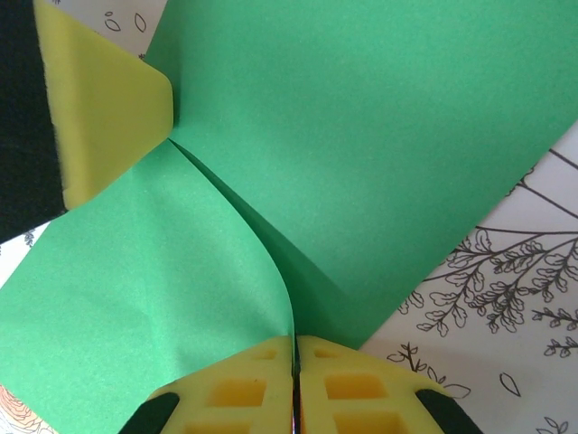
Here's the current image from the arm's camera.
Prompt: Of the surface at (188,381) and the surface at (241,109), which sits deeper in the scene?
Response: The surface at (241,109).

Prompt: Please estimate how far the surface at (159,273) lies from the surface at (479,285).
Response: ~8.3 cm.

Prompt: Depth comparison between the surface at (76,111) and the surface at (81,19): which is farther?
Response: The surface at (81,19).

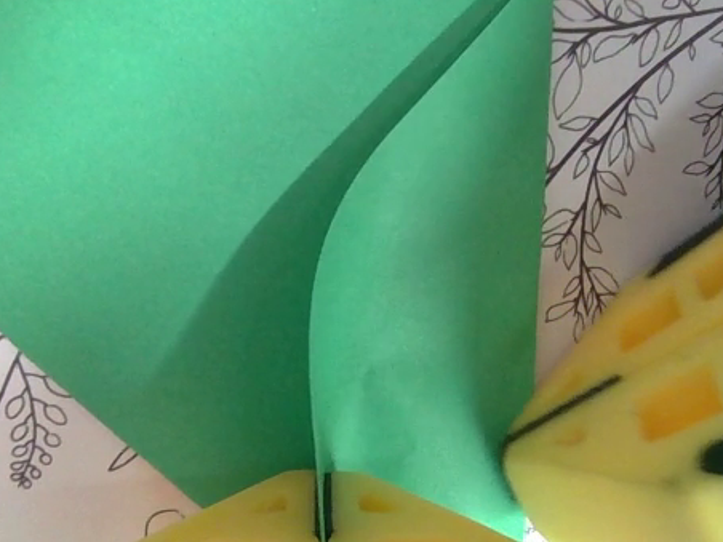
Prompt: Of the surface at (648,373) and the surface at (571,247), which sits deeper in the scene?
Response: The surface at (571,247).

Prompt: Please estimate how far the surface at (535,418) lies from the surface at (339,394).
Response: ~2.9 cm.

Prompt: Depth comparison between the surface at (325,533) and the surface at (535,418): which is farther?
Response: The surface at (535,418).

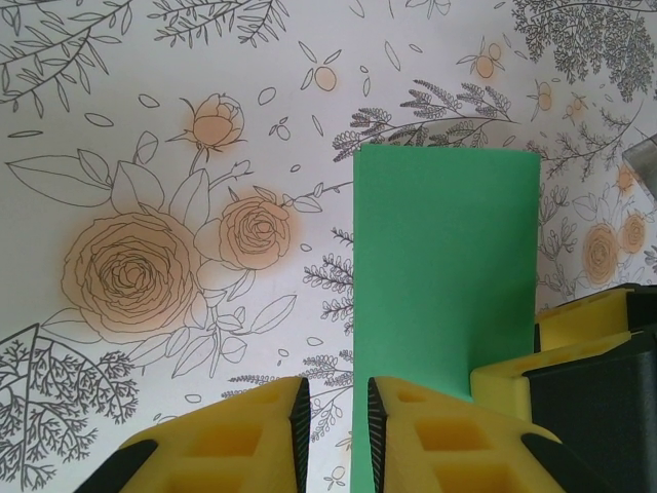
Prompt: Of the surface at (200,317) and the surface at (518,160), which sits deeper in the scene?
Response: The surface at (518,160).

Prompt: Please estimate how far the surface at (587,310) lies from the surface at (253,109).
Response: ~17.4 cm.

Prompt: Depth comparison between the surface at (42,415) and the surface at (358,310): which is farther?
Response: The surface at (358,310).

